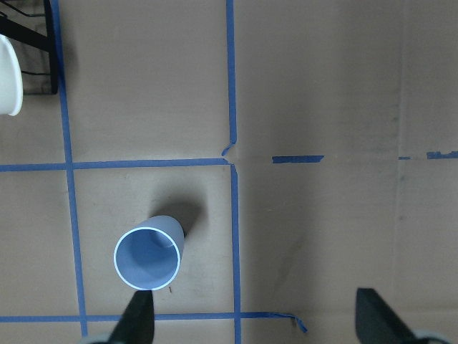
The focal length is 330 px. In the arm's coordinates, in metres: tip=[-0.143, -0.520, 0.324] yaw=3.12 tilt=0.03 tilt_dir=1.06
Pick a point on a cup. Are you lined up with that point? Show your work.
Cup: pixel (148, 252)
Spot straight below the gripper: (242, 183)
Error right in the image ≈ -0.135 m
Error up in the image ≈ -0.096 m
Image right, in the arm's axes = (cos(yaw), sin(yaw)) = (cos(3.12), sin(3.12)) = (-1.000, 0.022)
Image up, in the arm's axes = (-sin(yaw), cos(yaw)) = (-0.022, -1.000)
Move = error right * image right + error up * image up = -0.135 * (-1.000, 0.022) + (-0.096) * (-0.022, -1.000) = (0.137, 0.093) m
New position = tip + move = (-0.143, -0.520) + (0.137, 0.093) = (-0.006, -0.427) m
Length of the move = sqrt(0.137^2 + 0.093^2) = 0.166 m
Lined up (within 0.02 m)? 0.166 >= 0.02, so no
